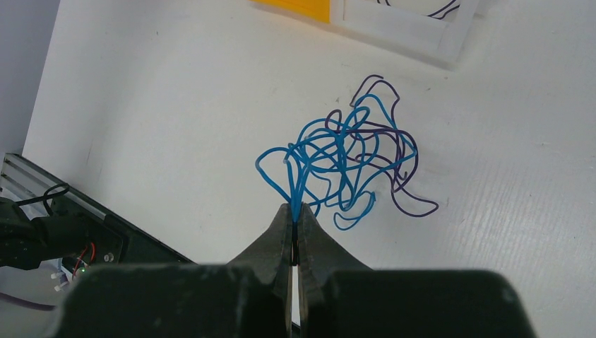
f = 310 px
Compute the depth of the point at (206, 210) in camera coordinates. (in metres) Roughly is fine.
0.38 m

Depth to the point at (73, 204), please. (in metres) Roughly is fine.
0.49 m

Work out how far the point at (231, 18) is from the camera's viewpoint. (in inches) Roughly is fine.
15 in

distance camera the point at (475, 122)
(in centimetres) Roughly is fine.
26 cm

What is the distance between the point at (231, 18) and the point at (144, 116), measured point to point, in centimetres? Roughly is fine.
19 cm

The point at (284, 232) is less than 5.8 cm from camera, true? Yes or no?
no

